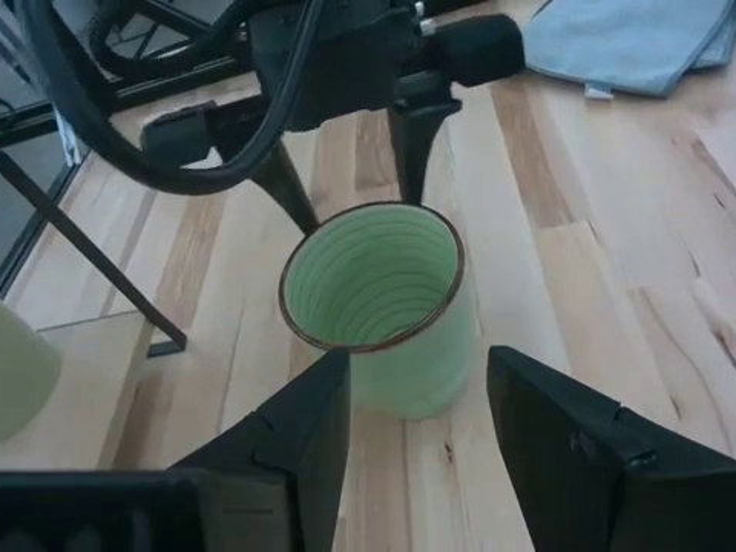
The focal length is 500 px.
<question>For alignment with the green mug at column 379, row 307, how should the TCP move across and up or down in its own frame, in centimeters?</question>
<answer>left: 0.6 and down: 6.6</answer>
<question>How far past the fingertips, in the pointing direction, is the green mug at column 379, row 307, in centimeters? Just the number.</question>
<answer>17.8</answer>
